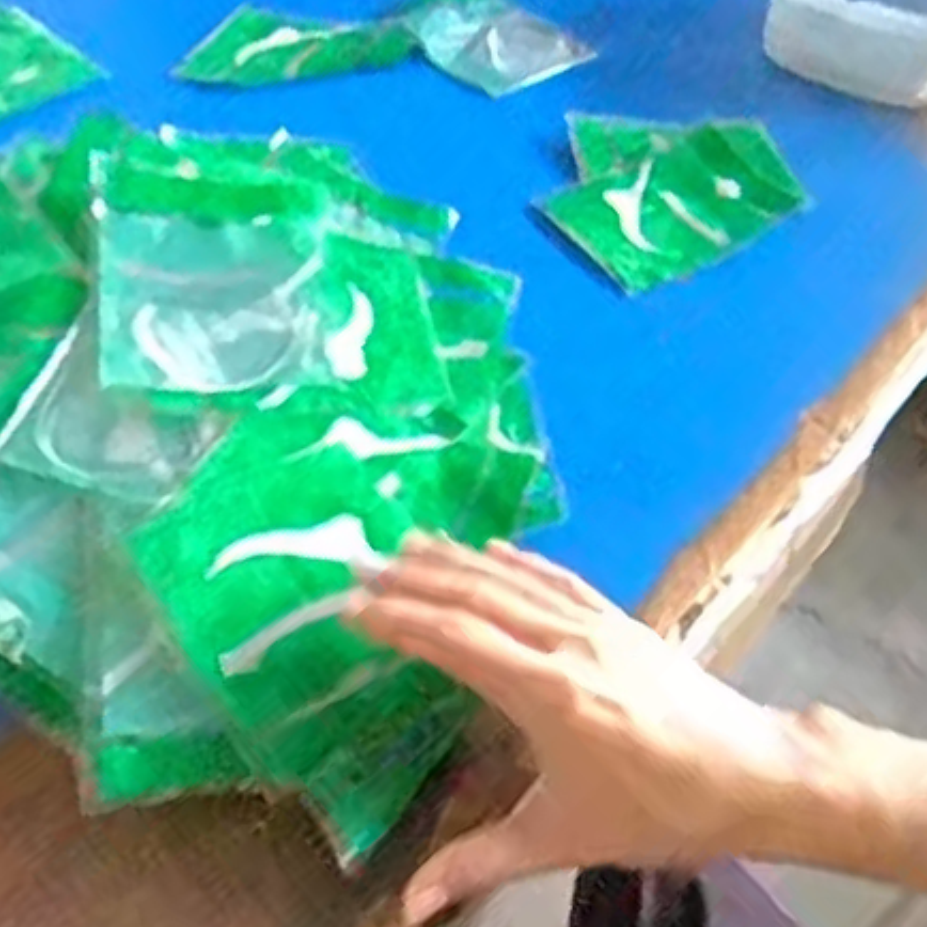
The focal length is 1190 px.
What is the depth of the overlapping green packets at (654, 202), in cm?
74.7
